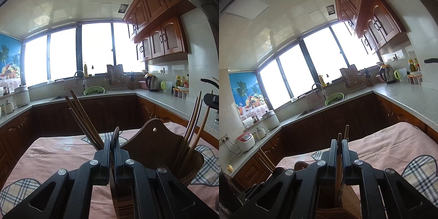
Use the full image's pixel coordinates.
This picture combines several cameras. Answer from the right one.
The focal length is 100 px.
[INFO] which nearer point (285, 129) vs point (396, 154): Point (396, 154)
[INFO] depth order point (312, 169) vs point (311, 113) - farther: Point (311, 113)
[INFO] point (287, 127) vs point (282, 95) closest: Point (287, 127)
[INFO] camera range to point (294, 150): 1.5 m
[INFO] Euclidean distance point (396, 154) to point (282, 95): 2.2 m
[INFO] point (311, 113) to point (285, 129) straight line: 0.5 m
